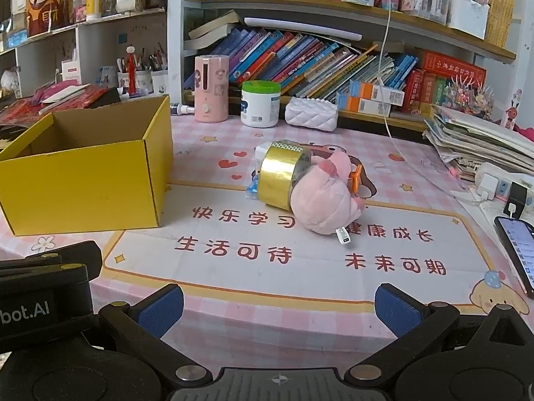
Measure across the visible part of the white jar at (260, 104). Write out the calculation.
Physical size ≈ 9.4 cm
Edge pixels: (240, 103), (279, 105)
Size in pixels = √((279 - 240)² + (105 - 103)²) = 39 px
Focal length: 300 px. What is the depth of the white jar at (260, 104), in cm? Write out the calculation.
Distance from the camera = focal length · physical size / size in pixels = 300 · 9.4 / 39 = 72.3 cm
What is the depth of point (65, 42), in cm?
93.5
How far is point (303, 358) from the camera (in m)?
0.277
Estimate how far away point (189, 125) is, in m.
0.693
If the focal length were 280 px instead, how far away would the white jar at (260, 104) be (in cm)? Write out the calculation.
Distance from the camera = focal length · physical size / size in pixels = 280 · 9.4 / 39 = 67.5 cm
